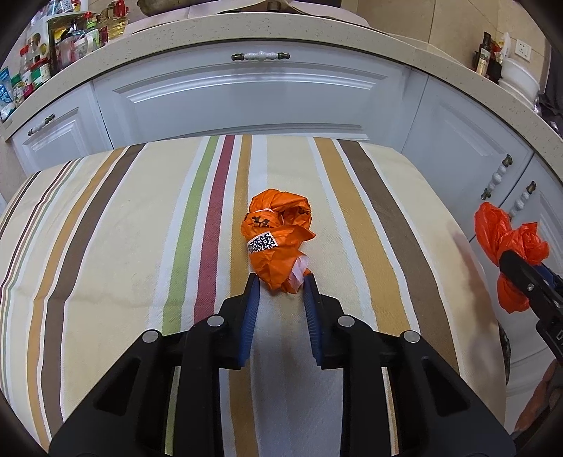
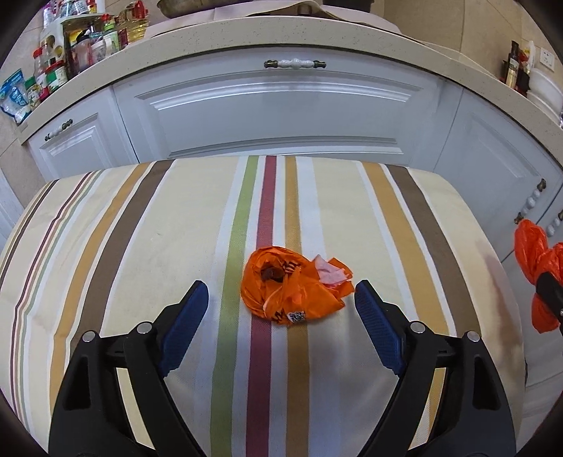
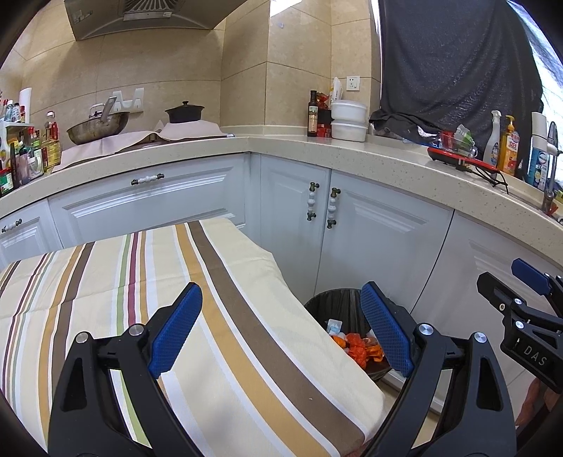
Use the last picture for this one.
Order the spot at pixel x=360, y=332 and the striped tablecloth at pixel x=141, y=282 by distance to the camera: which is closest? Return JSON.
{"value": "striped tablecloth at pixel x=141, y=282"}
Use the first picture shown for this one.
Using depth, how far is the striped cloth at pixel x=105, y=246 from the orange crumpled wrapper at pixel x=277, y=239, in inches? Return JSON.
{"value_in": 5.8}
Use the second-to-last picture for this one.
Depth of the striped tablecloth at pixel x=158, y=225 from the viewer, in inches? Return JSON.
{"value_in": 6.7}
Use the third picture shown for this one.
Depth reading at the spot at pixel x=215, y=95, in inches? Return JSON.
{"value_in": 44.3}
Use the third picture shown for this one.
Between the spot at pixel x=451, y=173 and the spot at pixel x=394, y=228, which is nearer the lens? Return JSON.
{"value": "spot at pixel x=451, y=173"}
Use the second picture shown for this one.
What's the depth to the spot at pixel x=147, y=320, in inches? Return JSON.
{"value_in": 4.5}
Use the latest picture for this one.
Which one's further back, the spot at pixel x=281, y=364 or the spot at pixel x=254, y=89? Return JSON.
{"value": "spot at pixel x=254, y=89"}
